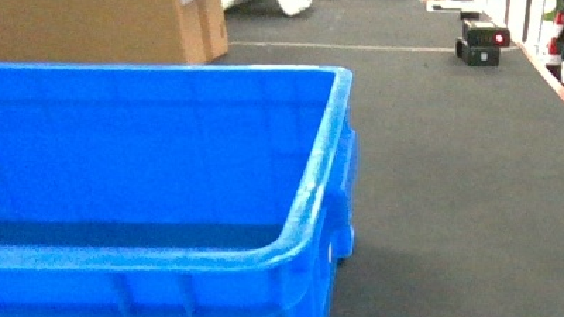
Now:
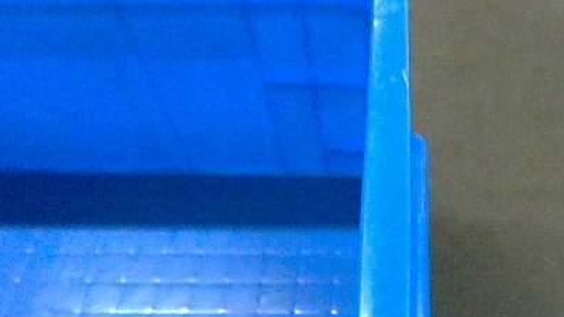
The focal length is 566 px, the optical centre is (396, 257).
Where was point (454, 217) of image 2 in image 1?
[391, 249]
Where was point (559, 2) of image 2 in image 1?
[472, 156]
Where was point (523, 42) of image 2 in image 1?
[446, 174]
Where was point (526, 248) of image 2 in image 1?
[438, 263]
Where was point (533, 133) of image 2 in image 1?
[449, 214]
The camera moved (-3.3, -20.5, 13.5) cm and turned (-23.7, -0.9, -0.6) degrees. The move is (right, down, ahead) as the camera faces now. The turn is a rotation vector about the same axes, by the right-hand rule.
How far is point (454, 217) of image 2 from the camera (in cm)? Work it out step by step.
In image 1: (391, 249)
Lens distortion: small
Without the rotation = (391, 249) rotated by (23.7, 0.9, 0.6) degrees = (401, -1)
Parallax in y = -1 - 217 = -218 px
Pixels from centre = -1 - 257 = -258 px
Depth = (focal length * move down - pixels from centre * move ahead) / parallax = (566 * (-20.5) - (-258) * 13.5) / (-218) = (-11603 - (-3483)) / (-218) = -8120 / (-218) = 37.2 cm
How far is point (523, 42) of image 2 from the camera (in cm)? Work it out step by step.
In image 1: (446, 174)
Lens distortion: small
Without the rotation = (446, 174) rotated by (23.7, 0.9, 0.6) degrees = (467, -97)
Parallax in y = -97 - 42 = -139 px
Pixels from centre = -97 - 257 = -354 px
Depth = (focal length * move down - pixels from centre * move ahead) / parallax = (566 * (-20.5) - (-354) * 13.5) / (-139) = (-11603 - (-4779)) / (-139) = -6824 / (-139) = 49.1 cm
